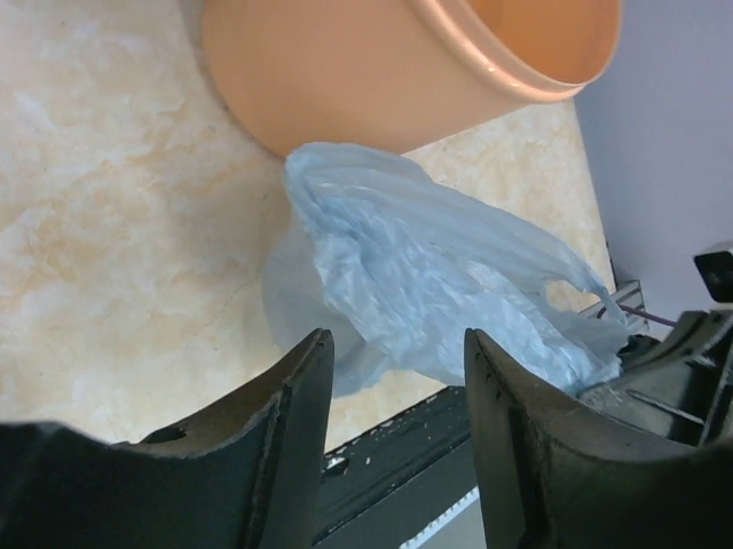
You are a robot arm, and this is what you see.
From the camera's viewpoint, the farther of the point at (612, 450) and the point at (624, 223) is the point at (624, 223).
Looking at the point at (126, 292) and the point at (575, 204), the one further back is the point at (575, 204).
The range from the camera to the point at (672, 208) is 77 cm.
